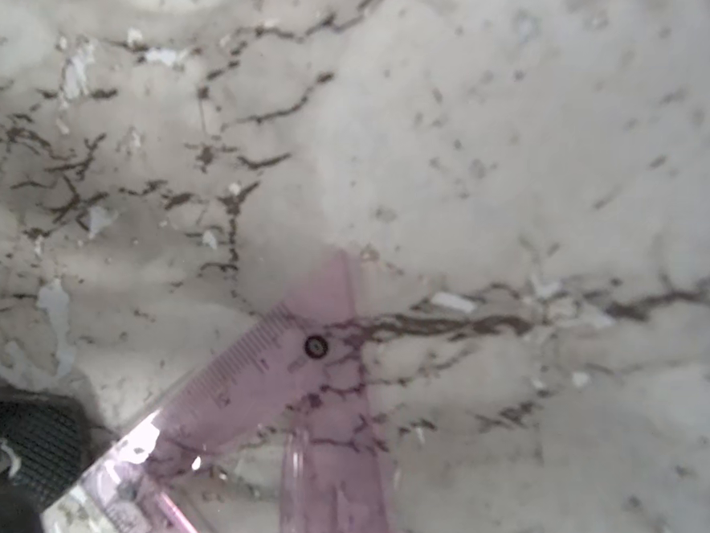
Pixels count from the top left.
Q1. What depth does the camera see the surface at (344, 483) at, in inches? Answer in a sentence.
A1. As far as I can tell, the surface at (344, 483) is 3.8 inches from the camera.

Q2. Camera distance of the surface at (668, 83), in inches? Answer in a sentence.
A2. The surface at (668, 83) sits 3.3 inches from the camera.

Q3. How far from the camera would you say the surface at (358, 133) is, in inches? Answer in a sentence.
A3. The depth of the surface at (358, 133) is 3.5 inches.

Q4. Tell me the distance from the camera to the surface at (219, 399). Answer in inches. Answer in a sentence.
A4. From the lens, the surface at (219, 399) is about 3.8 inches away.

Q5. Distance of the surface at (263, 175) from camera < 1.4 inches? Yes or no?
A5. no

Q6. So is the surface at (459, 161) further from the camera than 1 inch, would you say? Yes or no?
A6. yes

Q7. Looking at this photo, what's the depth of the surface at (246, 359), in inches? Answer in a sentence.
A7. The depth of the surface at (246, 359) is 3.8 inches.

